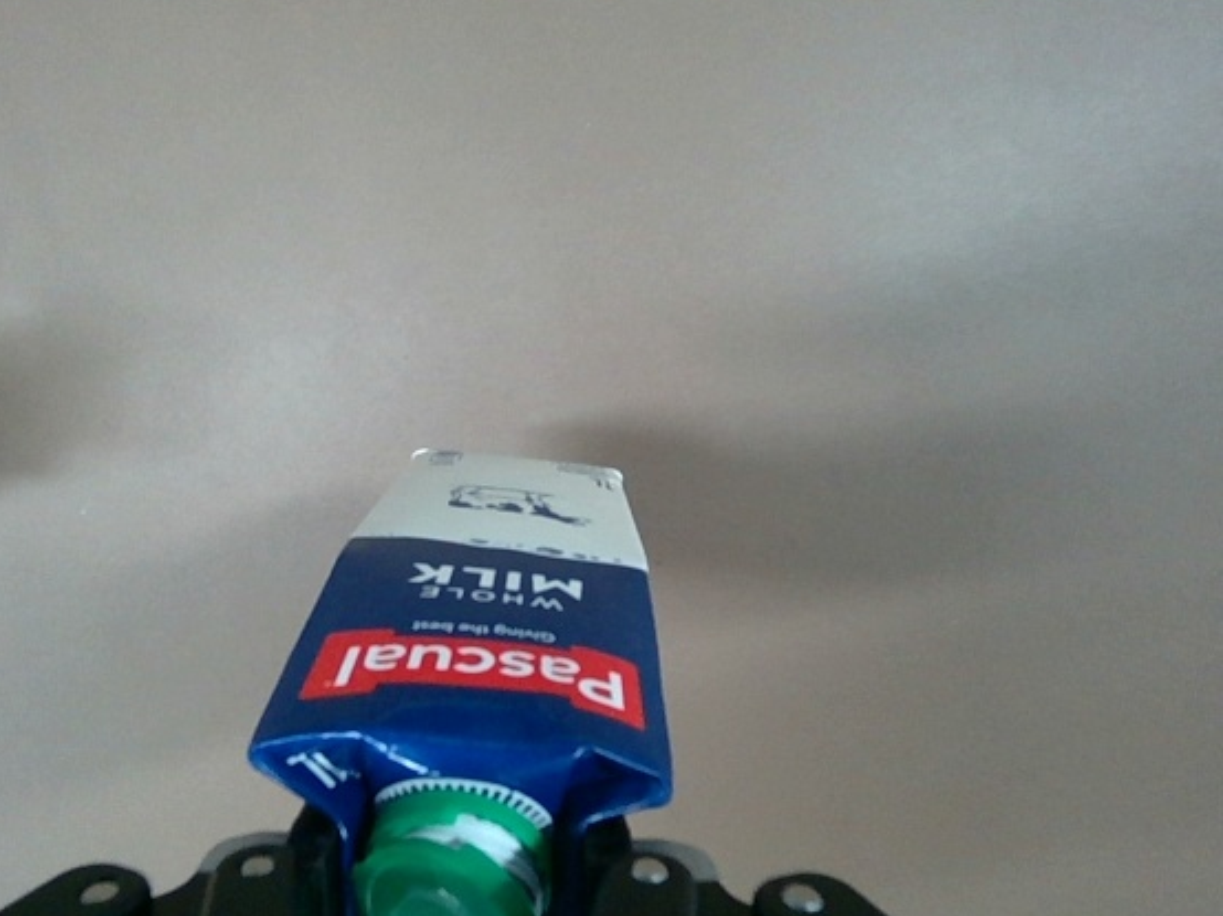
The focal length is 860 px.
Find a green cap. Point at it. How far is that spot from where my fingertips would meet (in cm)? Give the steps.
Where the fingertips would meet: at (469, 829), depth ≈ 16.4 cm
Green cap: at (455, 866), depth ≈ 11.5 cm
Forward = object depth - fingertip depth = 11.5 - 16.4 = -4.9 cm
Right of the fingertips ≈ 0.1 cm
Down from the fingertips ≈ -1.4 cm
Total distance = √(forward² + right² + down²) = √((-4.9)² + 0.1² + (-1.4)²) = 5.1 cm
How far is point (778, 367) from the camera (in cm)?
41.7
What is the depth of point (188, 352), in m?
0.432
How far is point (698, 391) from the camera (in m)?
0.421
